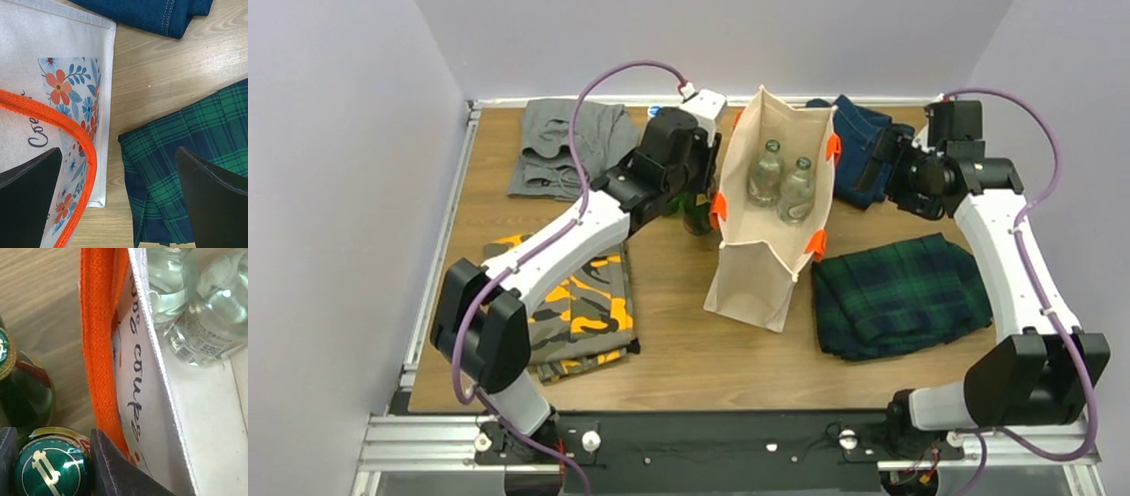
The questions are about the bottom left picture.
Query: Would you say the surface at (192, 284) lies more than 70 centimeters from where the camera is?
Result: no
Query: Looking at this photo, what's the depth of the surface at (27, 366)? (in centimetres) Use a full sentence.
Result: The surface at (27, 366) lies at roughly 22.7 centimeters from the camera.
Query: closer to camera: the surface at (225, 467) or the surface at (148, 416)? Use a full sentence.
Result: In the comparison between the surface at (225, 467) and the surface at (148, 416), the closer to the camera is the surface at (148, 416).
